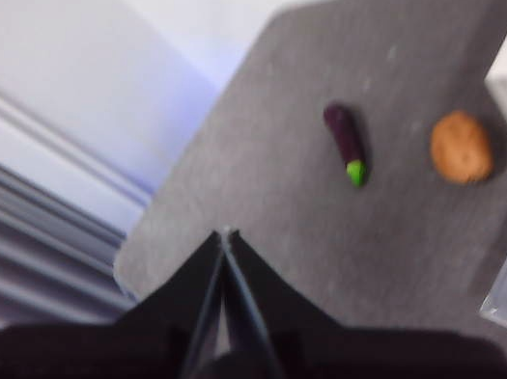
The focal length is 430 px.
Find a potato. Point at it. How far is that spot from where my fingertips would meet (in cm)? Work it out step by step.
Where the fingertips would meet: at (227, 240), depth ≈ 13.4 cm
Potato: at (462, 155), depth ≈ 50.5 cm
Forward = object depth - fingertip depth = 50.5 - 13.4 = 37.1 cm
Right of the fingertips ≈ 27.0 cm
Down from the fingertips ≈ -2.7 cm
Distance = √(forward² + right² + down²) = √(37.1² + 27.0² + (-2.7)²) = 46.0 cm
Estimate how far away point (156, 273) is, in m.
0.828
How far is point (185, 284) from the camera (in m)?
0.094
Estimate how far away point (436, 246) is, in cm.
51.2
